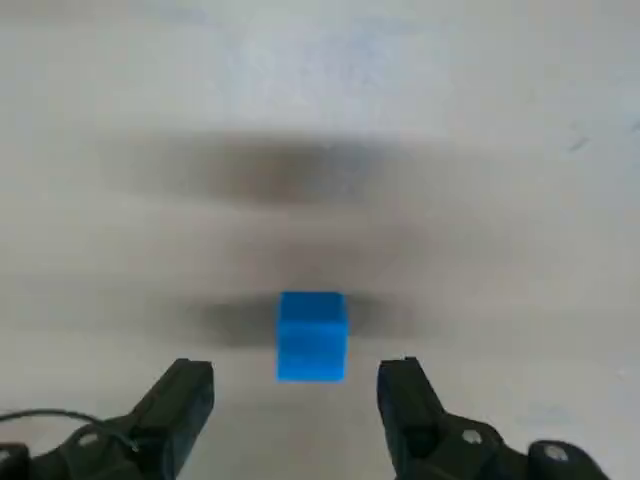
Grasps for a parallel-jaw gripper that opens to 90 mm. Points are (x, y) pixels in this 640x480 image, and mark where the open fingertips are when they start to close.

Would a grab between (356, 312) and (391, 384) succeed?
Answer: No

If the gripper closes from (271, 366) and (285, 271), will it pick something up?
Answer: Yes

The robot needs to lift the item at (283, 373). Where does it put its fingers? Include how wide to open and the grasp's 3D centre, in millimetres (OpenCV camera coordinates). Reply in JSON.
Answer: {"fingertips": [[258, 323], [359, 323]], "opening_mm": 56, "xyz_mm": [-8, 44, 214]}

